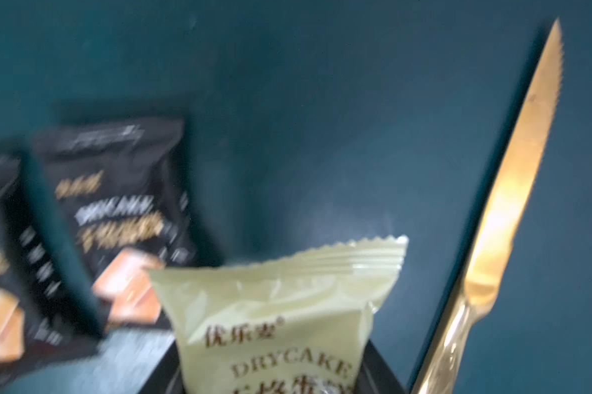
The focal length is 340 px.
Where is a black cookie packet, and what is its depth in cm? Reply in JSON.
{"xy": [111, 173], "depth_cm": 11.9}
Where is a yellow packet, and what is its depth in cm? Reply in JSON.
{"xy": [271, 323], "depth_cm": 6.7}
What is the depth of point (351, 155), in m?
0.143
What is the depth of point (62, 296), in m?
0.144
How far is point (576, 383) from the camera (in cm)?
17.8
